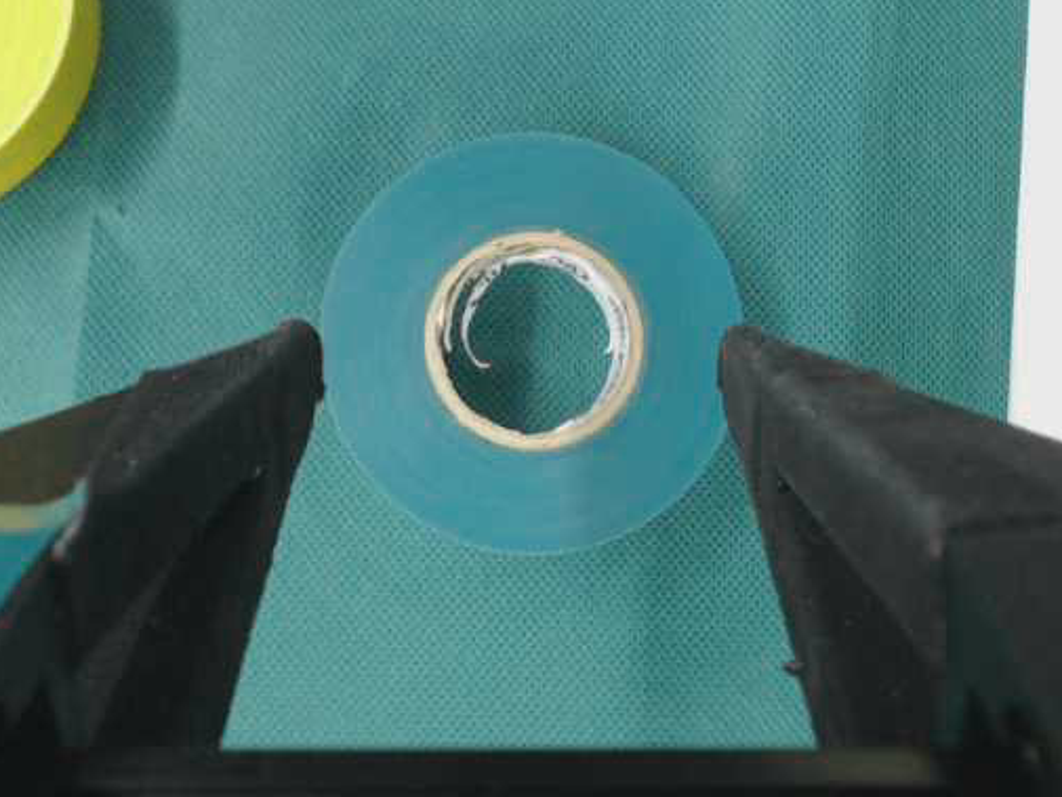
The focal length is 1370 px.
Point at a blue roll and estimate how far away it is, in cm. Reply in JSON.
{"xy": [575, 486], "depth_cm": 22.7}
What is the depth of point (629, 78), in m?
0.25
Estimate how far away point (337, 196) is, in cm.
24.6
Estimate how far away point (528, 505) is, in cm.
22.6
